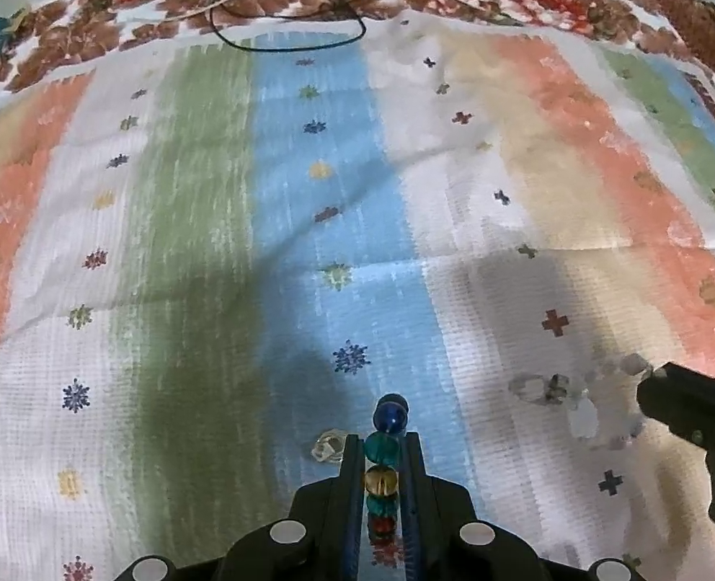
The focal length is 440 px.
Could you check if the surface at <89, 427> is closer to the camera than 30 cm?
yes

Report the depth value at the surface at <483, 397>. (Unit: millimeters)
255 mm

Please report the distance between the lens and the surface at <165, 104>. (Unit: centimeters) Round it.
41 cm

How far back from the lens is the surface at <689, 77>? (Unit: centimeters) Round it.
57 cm

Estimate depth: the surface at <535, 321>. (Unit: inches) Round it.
11 in

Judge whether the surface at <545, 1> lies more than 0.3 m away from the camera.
yes

